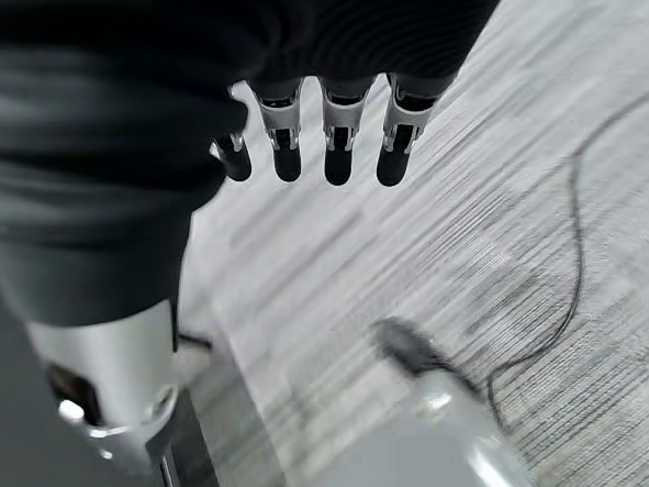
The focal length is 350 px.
Estimate the depth separation of the surface at (x=477, y=108) relative to the surface at (x=103, y=444). -> 61.9 cm
Need the closer of the surface at (x=502, y=242) and the surface at (x=214, y=227) to the camera. -> the surface at (x=502, y=242)
camera to the surface at (x=567, y=314) longer than camera to the surface at (x=154, y=330)? -> yes
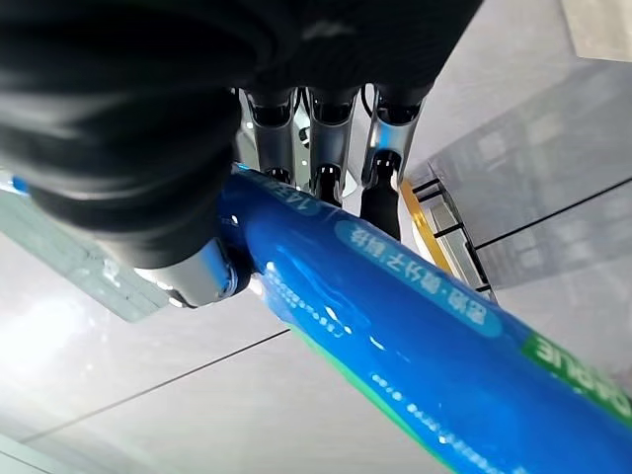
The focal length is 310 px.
Need the closer of the surface at (x=534, y=276) and the surface at (x=506, y=342) to the camera. -> the surface at (x=506, y=342)
camera to the surface at (x=100, y=453) longer than camera to the surface at (x=166, y=236)? -> yes
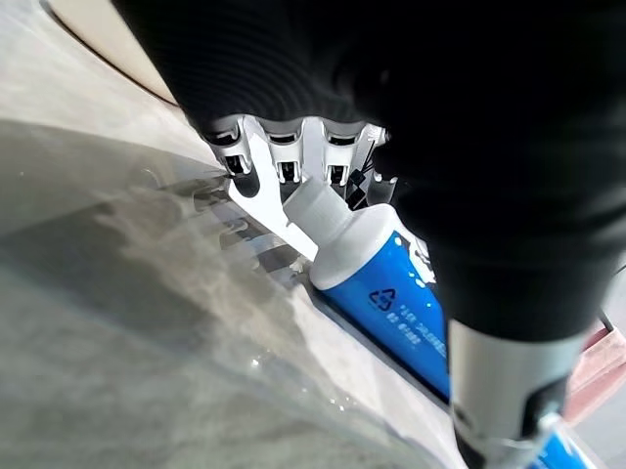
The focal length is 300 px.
Need the closer of the surface at (x=346, y=108) and the surface at (x=601, y=209) to the camera. -> the surface at (x=601, y=209)
camera to the surface at (x=103, y=94) longer than camera to the surface at (x=521, y=427)? -> yes
